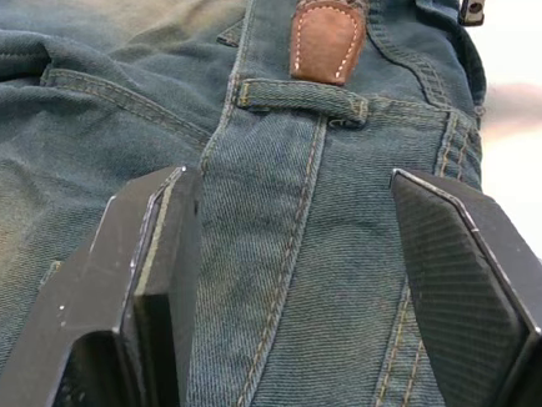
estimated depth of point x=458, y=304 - 7.3 cm.
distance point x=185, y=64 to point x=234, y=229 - 12.6 cm.
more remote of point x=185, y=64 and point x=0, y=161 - Point x=185, y=64.
